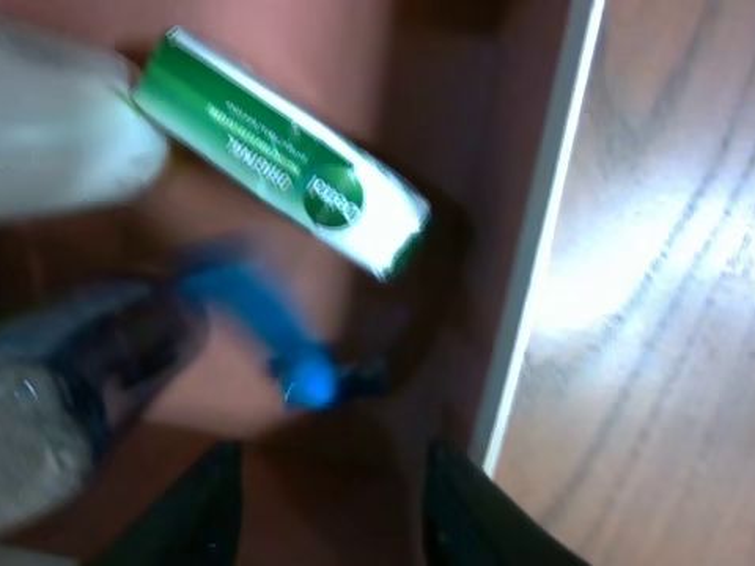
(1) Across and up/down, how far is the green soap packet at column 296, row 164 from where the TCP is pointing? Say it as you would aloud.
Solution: Left by one centimetre / up by four centimetres.
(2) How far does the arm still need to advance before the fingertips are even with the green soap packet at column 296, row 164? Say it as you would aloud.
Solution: Eight centimetres.
